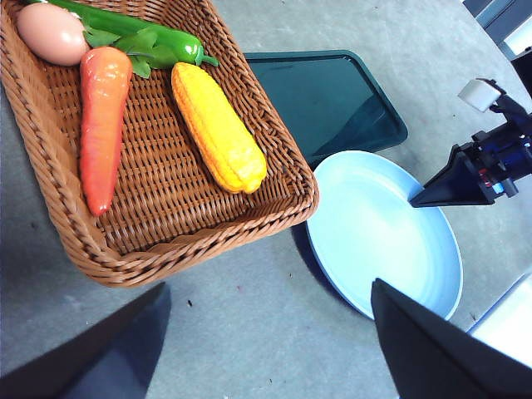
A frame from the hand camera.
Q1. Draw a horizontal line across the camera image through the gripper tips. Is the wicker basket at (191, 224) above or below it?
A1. above

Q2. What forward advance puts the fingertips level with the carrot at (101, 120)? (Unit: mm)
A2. 182 mm

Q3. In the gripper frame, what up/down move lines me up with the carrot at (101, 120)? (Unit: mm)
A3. up 27 mm

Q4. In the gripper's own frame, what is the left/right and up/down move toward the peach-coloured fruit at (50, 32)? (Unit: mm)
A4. left 175 mm / up 90 mm

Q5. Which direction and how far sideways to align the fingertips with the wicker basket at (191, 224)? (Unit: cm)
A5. left 6.7 cm

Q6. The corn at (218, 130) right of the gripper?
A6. no

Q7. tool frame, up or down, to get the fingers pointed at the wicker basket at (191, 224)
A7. down

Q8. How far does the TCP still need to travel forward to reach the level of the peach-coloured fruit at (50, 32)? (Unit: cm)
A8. 21.8 cm

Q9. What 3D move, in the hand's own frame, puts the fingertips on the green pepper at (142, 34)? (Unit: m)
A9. left 0.116 m / up 0.091 m / forward 0.260 m

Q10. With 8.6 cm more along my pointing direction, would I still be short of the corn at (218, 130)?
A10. yes

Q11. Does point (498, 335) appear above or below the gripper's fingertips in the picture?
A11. below

